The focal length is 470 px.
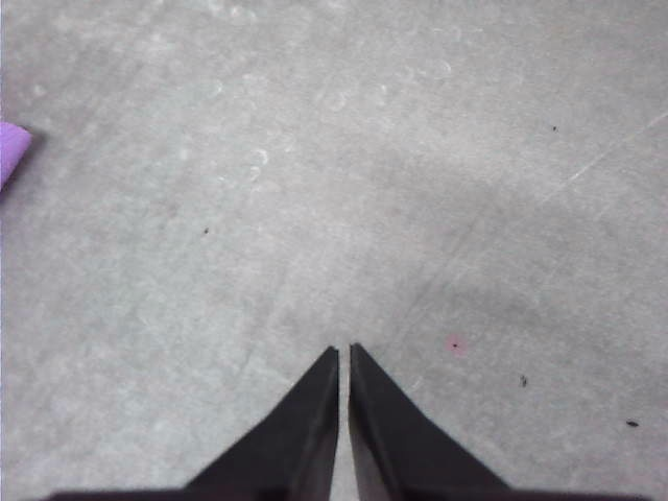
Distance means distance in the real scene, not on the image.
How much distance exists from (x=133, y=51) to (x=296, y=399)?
32.3cm

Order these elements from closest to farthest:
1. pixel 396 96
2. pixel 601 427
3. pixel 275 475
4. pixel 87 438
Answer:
pixel 275 475
pixel 601 427
pixel 87 438
pixel 396 96

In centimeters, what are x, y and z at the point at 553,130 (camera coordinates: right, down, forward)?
(12.6, -7.1, 28.4)

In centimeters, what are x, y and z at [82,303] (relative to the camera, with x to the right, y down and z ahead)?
(-15.0, 3.1, 27.4)

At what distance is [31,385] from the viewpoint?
0.858ft

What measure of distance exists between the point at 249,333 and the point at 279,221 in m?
0.067

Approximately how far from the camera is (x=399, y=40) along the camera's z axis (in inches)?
12.44

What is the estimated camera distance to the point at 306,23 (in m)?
0.328

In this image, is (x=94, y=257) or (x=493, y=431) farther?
(x=94, y=257)

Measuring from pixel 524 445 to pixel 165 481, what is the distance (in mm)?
180

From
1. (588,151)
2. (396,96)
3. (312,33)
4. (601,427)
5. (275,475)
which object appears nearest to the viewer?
(275,475)

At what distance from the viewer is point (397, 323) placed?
255mm

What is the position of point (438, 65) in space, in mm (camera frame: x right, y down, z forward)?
(62, -119, 307)

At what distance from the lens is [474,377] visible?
243 mm

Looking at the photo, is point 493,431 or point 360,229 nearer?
point 493,431

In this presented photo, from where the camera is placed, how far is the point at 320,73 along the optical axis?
31.3cm

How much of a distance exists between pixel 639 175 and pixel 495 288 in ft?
0.353

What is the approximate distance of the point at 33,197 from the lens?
30.0 centimetres

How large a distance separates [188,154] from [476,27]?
0.676 ft

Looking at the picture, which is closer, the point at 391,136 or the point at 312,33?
the point at 391,136

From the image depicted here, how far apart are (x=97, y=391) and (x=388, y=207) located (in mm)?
191

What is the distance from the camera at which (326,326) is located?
25.8 centimetres

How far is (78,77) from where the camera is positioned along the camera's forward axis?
1.079 ft
